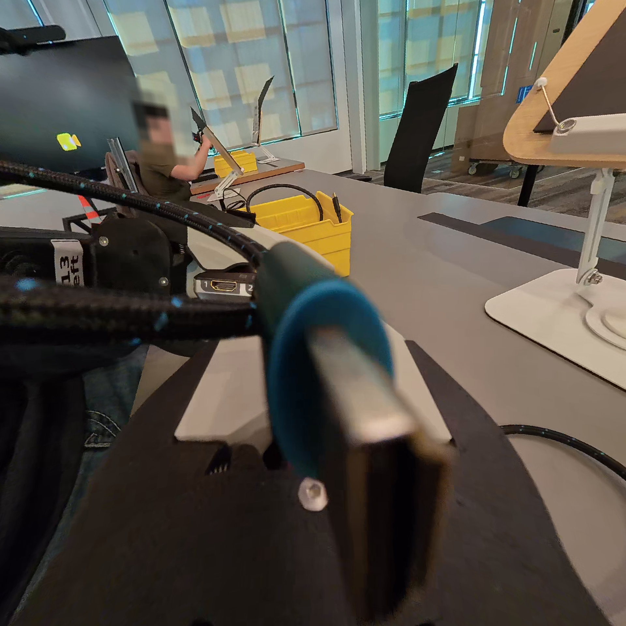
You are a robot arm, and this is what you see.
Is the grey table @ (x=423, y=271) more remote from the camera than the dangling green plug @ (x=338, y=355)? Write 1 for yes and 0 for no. 1
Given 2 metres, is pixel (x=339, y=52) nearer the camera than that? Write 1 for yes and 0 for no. 0
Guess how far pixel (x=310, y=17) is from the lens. 3.78 metres
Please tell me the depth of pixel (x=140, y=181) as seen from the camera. 1.72 metres
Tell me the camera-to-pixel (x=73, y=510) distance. 0.22 metres
